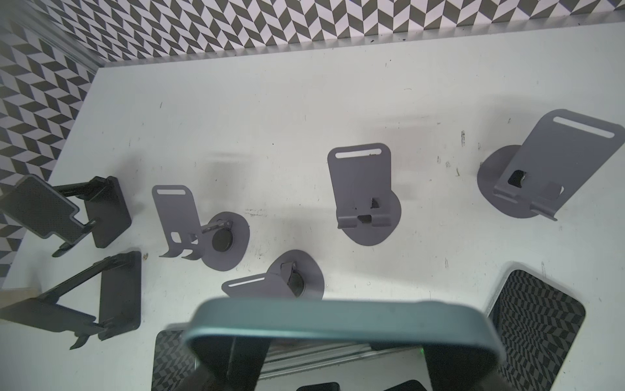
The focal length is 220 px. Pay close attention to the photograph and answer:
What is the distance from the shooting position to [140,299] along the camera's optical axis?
1.109 ft

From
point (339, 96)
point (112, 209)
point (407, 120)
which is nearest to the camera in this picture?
point (407, 120)

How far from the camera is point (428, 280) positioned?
0.848ft

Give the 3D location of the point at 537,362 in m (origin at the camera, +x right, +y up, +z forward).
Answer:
(0.199, -0.145, 0.212)

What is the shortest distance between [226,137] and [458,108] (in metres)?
0.37

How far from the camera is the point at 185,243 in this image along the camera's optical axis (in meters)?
0.26

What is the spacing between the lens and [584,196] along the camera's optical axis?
0.803 feet

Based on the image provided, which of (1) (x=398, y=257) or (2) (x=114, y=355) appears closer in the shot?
(1) (x=398, y=257)

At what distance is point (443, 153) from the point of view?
0.959ft

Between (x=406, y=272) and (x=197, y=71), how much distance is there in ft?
1.72

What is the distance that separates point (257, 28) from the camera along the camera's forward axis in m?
0.39

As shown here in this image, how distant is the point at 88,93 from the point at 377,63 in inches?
25.83

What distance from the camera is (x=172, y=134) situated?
16.32 inches

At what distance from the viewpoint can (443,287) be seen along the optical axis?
253mm

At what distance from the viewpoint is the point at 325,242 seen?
0.30 m

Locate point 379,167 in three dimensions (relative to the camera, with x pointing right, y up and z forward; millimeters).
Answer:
(42, 31, 195)

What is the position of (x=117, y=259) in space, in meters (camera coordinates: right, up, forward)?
(-0.338, -0.082, 0.343)

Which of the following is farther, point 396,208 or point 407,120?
point 407,120

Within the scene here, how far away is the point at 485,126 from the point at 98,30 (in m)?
0.74

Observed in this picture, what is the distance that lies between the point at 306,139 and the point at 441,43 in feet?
0.82

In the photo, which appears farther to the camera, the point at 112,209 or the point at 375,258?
the point at 112,209

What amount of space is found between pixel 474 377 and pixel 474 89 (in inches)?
13.78

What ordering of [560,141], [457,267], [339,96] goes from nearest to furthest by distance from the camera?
[560,141] → [457,267] → [339,96]
